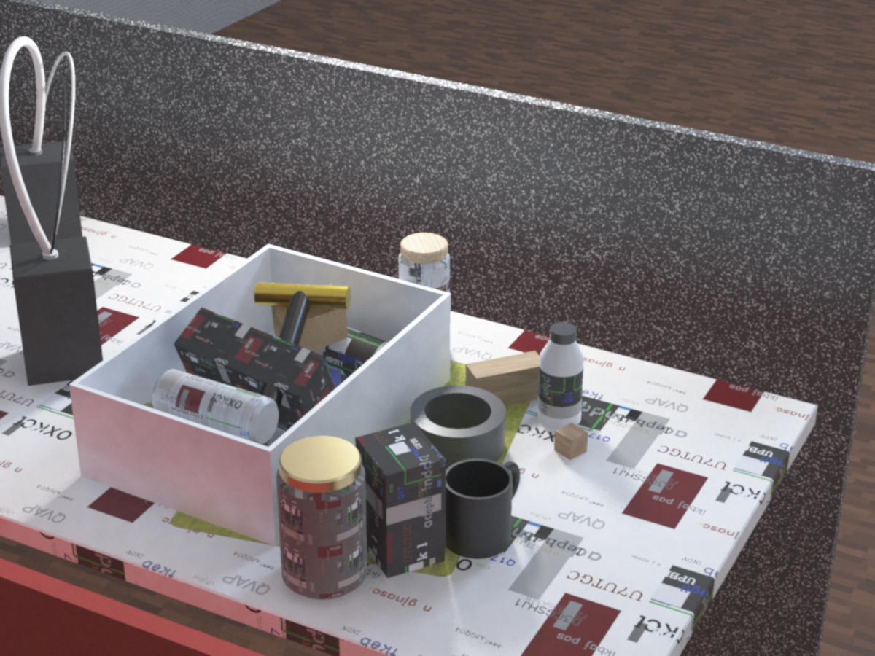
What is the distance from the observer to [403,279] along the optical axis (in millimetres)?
2017

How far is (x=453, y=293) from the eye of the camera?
2.383 meters

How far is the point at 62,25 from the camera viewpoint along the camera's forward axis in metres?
2.502

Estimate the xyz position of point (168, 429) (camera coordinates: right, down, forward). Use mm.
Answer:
(-281, 107, 1734)

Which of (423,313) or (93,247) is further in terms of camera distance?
(93,247)

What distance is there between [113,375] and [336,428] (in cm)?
26.2

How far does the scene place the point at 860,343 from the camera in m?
2.114

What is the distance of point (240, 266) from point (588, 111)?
50.4 centimetres

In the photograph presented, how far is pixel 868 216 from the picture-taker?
2030 millimetres

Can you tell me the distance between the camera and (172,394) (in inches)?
69.64

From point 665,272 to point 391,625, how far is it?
30.19 inches

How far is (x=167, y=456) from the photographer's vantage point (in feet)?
5.755

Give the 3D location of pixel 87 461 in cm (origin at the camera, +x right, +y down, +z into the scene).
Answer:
(-38.6, 14.8, 182.5)

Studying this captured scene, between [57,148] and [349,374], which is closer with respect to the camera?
[349,374]

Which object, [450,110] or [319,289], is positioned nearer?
[319,289]

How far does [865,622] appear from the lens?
2786 millimetres

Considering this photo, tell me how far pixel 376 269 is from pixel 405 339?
1.834 feet

